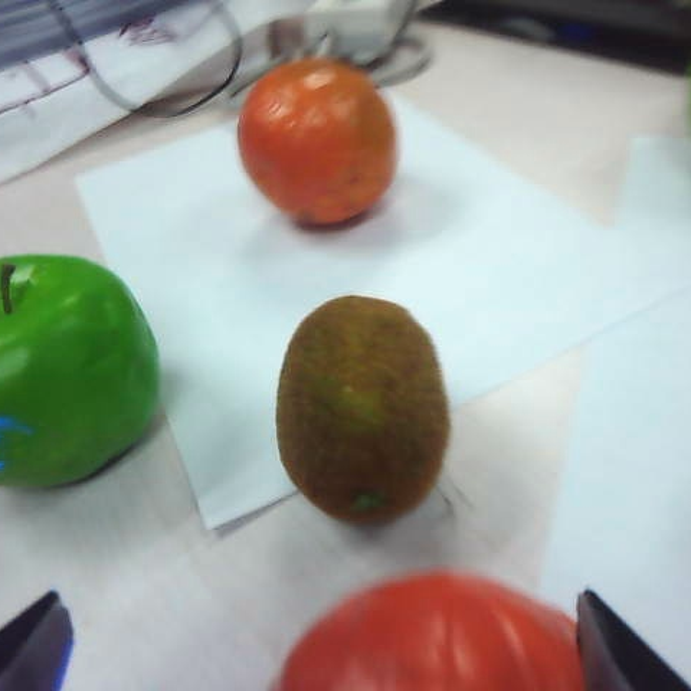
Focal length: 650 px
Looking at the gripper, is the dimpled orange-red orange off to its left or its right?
left

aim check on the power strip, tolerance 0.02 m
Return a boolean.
false

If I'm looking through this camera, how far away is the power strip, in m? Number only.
0.449

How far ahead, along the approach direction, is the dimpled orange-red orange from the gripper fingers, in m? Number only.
0.230

